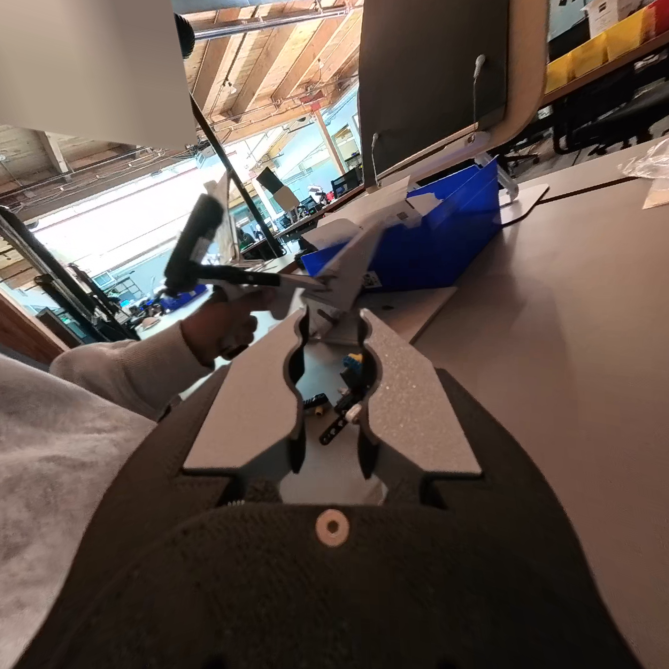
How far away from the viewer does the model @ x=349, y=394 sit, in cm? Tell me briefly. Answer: The distance between the lens and the model @ x=349, y=394 is 22.2 cm.
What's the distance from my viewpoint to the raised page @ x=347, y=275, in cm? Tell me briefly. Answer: Measured from the camera, the raised page @ x=347, y=275 is 37.7 cm away.
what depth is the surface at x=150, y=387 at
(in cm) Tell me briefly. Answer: In camera coordinates, the surface at x=150, y=387 has a depth of 35.4 cm.
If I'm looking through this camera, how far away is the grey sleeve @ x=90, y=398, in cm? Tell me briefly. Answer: The grey sleeve @ x=90, y=398 sits 28.0 cm from the camera.
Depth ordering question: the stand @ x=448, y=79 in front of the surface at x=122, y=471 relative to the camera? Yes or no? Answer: No
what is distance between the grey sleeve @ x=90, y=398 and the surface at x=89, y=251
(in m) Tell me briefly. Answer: From the grey sleeve @ x=90, y=398 to the surface at x=89, y=251 it is 6.432 m.
